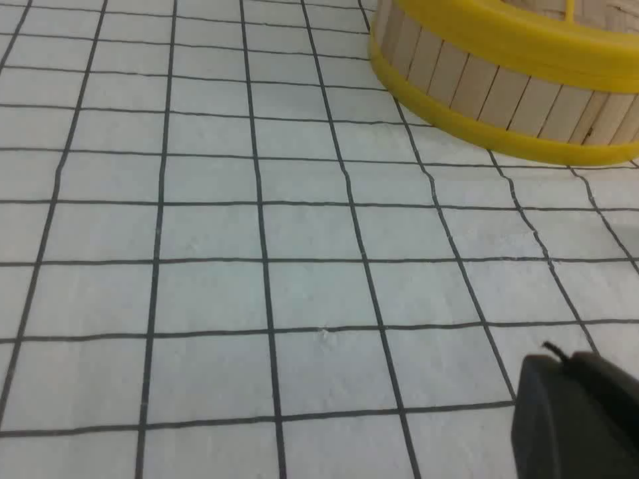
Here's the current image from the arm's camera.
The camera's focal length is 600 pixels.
As for pixel <149, 393> and the basket located at <524, 100>, the farther away is the basket located at <524, 100>.
The estimated depth of pixel <608, 269> from the camera is 12.2 inches.
The distance from the camera to pixel <64, 80> is 14.2 inches.
From the lens, pixel <482, 438> is about 9.1 inches away.
